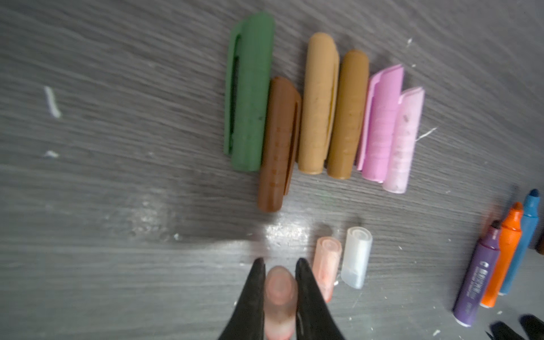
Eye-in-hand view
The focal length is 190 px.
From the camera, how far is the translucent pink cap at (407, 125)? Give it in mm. That's 107 millimetres.
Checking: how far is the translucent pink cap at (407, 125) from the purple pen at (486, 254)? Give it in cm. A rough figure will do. I get 18 centimetres.
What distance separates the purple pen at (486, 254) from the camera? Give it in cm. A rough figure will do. I'd say 19 centimetres.
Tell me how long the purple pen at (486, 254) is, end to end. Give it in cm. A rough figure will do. I make the purple pen at (486, 254) about 12 centimetres.
